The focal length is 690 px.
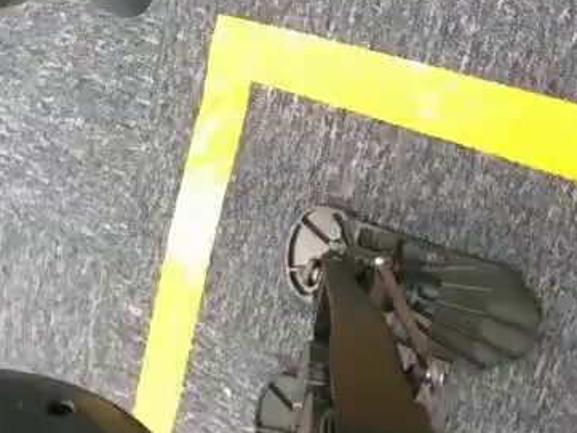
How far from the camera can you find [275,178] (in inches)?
22.15

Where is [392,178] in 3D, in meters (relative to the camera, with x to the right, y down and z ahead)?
(0.078, -0.030, 0.524)

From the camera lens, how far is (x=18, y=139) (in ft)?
2.20

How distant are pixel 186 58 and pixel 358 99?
159 mm

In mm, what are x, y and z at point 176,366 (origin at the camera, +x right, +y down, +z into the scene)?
(-105, 139, 644)

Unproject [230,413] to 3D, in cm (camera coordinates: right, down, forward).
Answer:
(-5.3, 17.8, 63.3)

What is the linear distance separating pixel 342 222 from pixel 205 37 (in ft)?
0.63

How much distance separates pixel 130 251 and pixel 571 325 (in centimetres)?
38.0

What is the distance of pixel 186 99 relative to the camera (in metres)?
0.58

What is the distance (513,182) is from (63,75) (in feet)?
1.36

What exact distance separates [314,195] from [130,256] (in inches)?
7.94

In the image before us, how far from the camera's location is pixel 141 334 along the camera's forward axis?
66.0cm

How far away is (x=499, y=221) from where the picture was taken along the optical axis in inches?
19.77

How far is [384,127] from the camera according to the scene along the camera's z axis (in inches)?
20.40

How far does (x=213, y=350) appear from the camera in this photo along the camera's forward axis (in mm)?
626

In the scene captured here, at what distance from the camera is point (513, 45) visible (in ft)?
1.55

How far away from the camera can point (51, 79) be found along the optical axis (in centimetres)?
64.0

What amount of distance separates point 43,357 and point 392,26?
491mm
